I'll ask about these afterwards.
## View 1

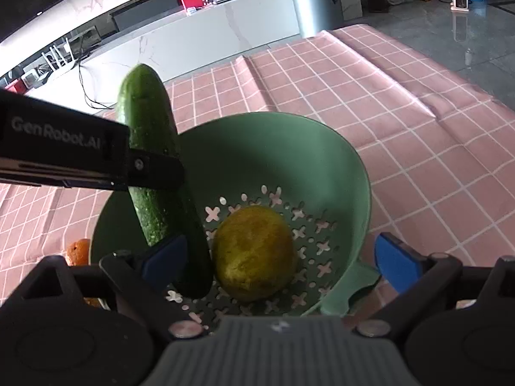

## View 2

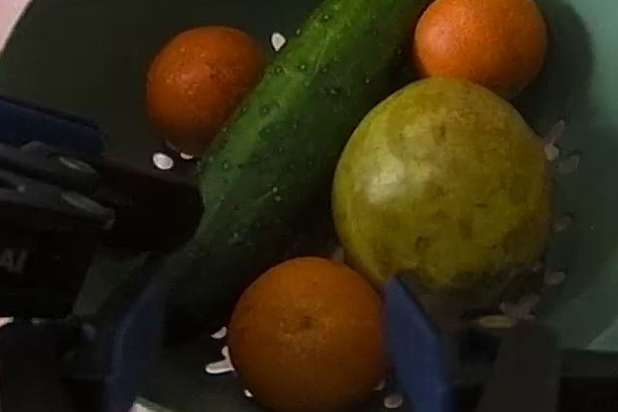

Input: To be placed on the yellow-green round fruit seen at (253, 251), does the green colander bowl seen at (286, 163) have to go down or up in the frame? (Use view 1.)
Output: down
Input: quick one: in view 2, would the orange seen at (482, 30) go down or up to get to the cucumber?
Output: down
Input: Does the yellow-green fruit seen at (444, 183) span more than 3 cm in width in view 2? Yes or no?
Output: yes
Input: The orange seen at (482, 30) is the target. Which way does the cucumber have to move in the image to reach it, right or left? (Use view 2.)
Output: right
